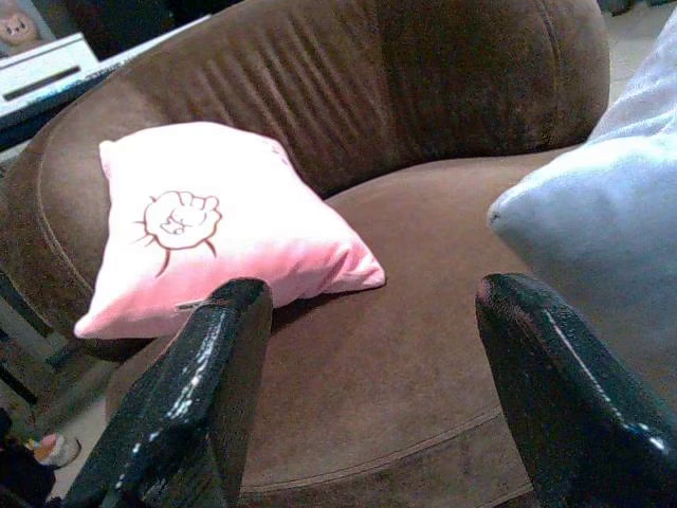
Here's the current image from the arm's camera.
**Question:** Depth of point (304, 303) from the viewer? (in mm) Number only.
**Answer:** 477

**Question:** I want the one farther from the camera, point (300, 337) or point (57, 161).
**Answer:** point (57, 161)

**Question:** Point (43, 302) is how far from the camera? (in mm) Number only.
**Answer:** 541

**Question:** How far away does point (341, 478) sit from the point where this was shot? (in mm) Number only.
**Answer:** 371

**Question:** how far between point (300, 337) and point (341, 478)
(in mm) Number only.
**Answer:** 139

